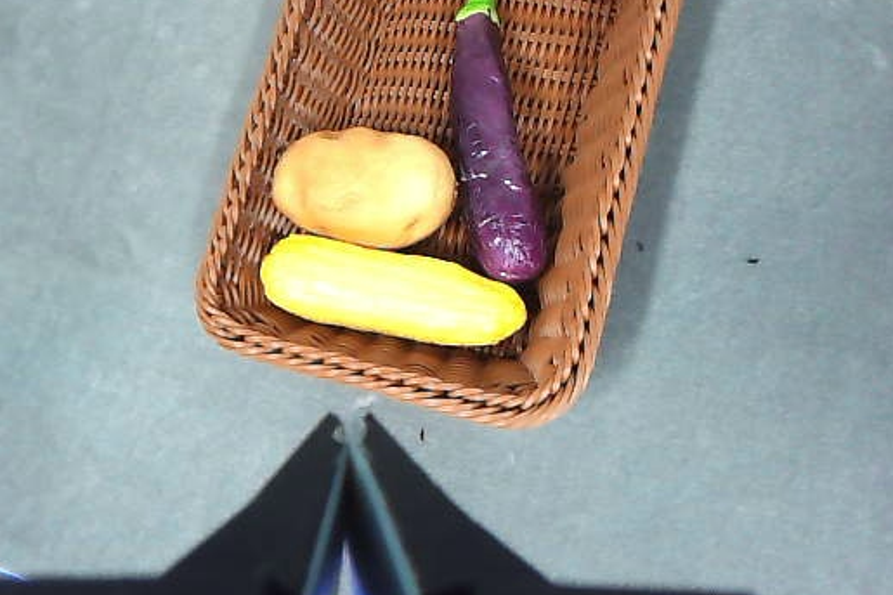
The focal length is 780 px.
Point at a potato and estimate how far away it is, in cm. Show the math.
Position in the image: (366, 186)
Edges: (274, 171), (455, 202)
Size in the image = sqrt((455 - 274)**2 + (202 - 171)**2) = 184 px
Real size ~ 9.0 cm
Distance = focal length * real size / size in the image = 780 * 9.0 / 184 = 38.2 cm
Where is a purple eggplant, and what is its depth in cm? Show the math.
Position in the image: (495, 156)
Edges: (456, 140), (516, 130)
Size in the image = sqrt((516 - 456)**2 + (140 - 130)**2) = 61 px
Real size ~ 2.9 cm
Distance = focal length * real size / size in the image = 780 * 2.9 / 61 = 37.1 cm
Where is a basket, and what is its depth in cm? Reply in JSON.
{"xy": [607, 143], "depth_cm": 36.6}
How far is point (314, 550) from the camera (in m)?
0.08
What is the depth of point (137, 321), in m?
0.46
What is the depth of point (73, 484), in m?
0.44
